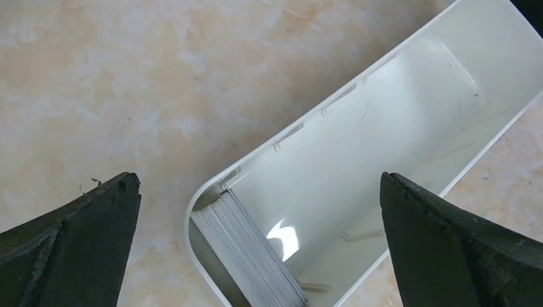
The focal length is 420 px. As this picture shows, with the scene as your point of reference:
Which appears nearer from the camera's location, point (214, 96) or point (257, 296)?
point (257, 296)

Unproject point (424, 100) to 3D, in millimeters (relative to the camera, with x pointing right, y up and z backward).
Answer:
(145, 50, -397)

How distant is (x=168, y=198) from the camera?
306 mm

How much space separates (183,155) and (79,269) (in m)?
0.219

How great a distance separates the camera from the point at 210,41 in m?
0.348

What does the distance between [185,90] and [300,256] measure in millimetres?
158

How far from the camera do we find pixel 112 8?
32.9cm

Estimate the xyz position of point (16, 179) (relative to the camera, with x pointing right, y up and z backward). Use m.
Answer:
(-0.174, -0.017, -0.278)

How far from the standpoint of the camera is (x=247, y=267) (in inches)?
10.04

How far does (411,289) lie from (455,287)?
1.13 inches

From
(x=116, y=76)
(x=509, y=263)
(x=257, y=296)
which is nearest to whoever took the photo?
(x=509, y=263)

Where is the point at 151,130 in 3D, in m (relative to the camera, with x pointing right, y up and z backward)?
(-0.092, 0.017, -0.314)

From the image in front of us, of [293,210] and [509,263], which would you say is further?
[293,210]

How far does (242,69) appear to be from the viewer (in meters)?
0.350

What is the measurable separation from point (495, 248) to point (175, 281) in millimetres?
248

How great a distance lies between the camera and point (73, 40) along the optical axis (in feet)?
1.026

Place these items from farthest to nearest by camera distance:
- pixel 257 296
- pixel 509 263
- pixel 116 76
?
pixel 116 76
pixel 257 296
pixel 509 263

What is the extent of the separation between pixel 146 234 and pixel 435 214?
9.18 inches

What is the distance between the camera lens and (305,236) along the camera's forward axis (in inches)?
12.97

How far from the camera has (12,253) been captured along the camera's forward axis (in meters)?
0.078

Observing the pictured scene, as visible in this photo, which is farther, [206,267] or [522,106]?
[522,106]

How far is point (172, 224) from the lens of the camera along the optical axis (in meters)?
0.302

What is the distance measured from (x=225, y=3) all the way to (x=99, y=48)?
0.381 ft
